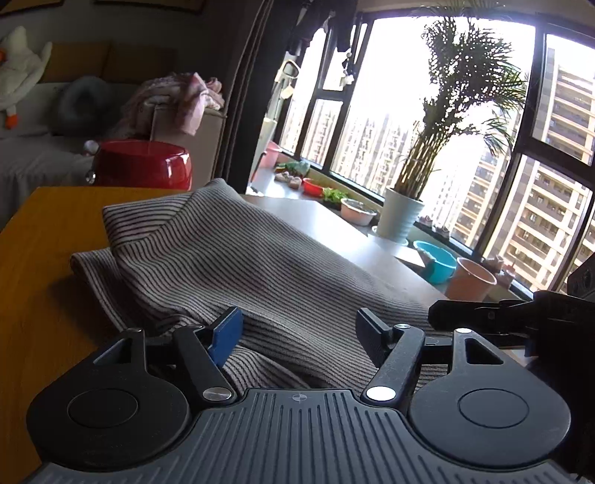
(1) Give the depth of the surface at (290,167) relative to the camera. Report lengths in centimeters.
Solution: approx. 346.2cm
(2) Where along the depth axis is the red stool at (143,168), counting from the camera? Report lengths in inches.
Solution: approx. 19.3in
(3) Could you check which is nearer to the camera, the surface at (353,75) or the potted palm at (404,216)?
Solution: the potted palm at (404,216)
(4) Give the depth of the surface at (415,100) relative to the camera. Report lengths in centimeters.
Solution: approx. 220.5cm
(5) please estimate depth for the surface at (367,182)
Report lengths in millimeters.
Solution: approx. 2808mm
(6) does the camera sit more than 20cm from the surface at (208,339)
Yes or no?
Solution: no
